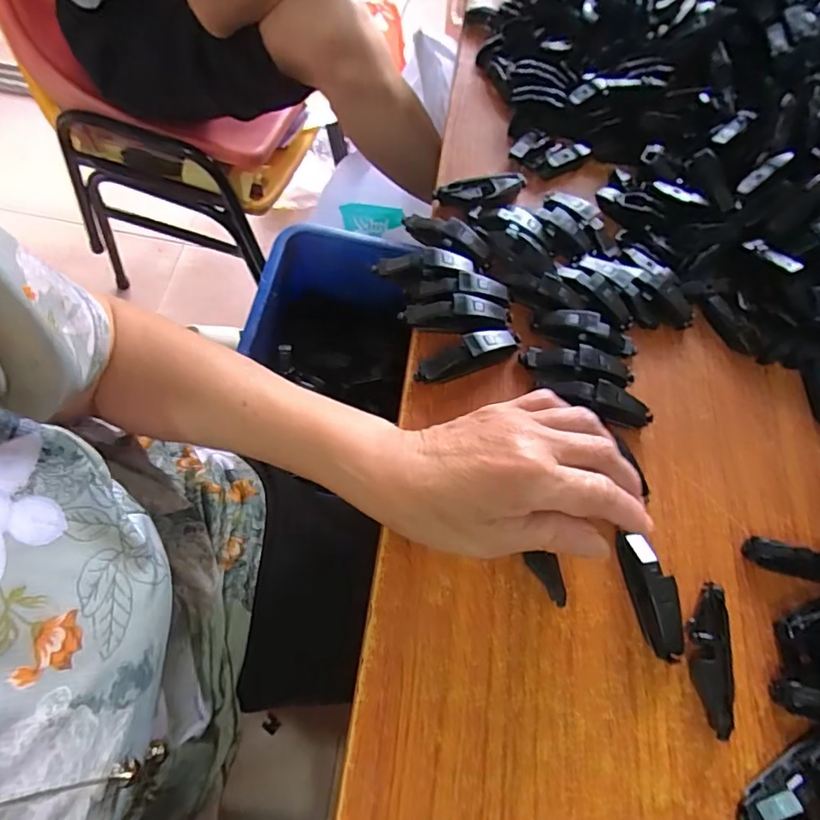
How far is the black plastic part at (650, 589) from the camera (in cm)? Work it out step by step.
Edges: (633, 533), (676, 662)
True size ≈ 8.1 cm
Size in pixels = √((676 - 633)² + (662 - 533)²) = 136 px
Focal length ≈ 540 px
Depth = focal length · true size / size in pixels = 540 · 8.1 / 136 = 32.2 cm
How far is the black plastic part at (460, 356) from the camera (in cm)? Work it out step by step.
Edges: (414, 376), (517, 338)
True size ≈ 7.7 cm
Size in pixels = √((517 - 414)² + (376 - 338)²) = 110 px
Depth = focal length · true size / size in pixels = 540 · 7.7 / 110 = 37.8 cm
